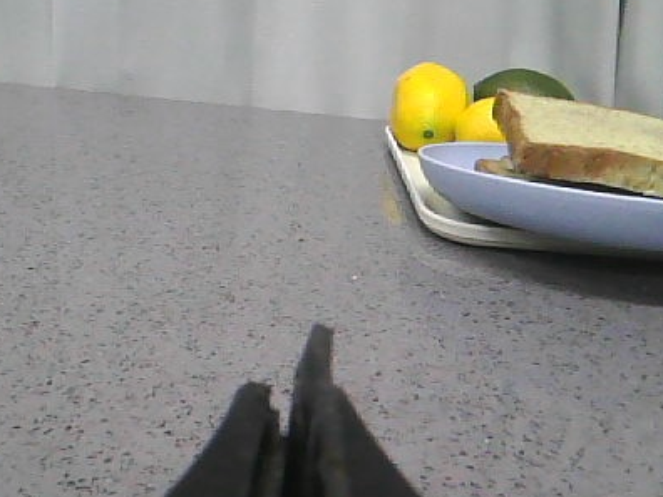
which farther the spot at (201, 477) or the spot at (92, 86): the spot at (92, 86)
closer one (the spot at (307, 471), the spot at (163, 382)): the spot at (307, 471)
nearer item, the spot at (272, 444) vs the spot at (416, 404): the spot at (272, 444)
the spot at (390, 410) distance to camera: 298 mm
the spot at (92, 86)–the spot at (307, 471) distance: 703 mm
